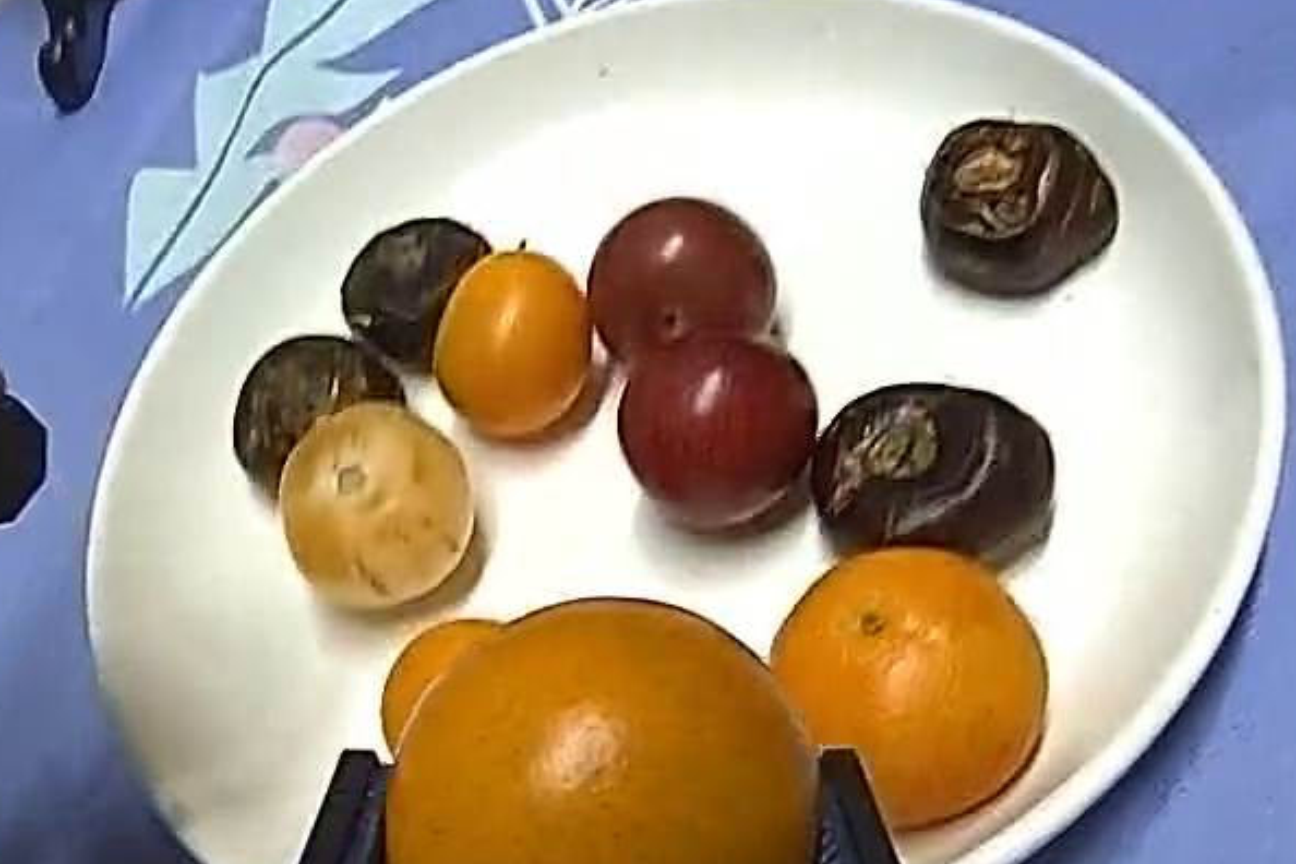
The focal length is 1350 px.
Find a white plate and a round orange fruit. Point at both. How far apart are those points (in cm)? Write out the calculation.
White plate: at (795, 101), depth ≈ 33.4 cm
Round orange fruit: at (516, 328), depth ≈ 28.4 cm
Gap in the image plane ≈ 9.3 cm
Depth gap = 33.4 - 28.4 = 5.0 cm
Total distance = √(gap in the image plane² + depth gap²) = √(9.3² + 5.0²) = 10.6 cm
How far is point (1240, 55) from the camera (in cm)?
31.9
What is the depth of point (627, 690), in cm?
10.2
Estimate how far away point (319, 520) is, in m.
0.268
